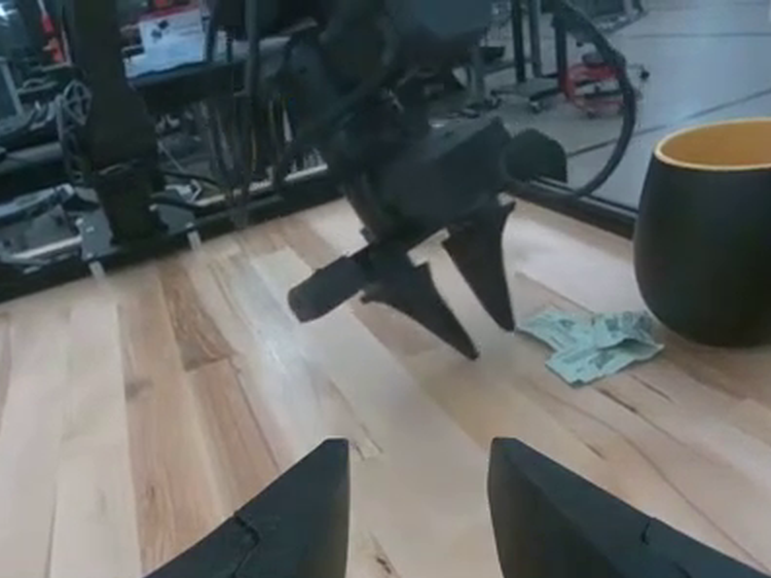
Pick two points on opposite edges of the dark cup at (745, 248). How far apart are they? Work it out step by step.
True span ~ 12.7 cm
Edges: (745, 121), (745, 345)
Span in the image = 345 - 121 = 224 px
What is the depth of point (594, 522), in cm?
7.4
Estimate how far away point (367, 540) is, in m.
0.289
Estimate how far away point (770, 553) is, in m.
0.242
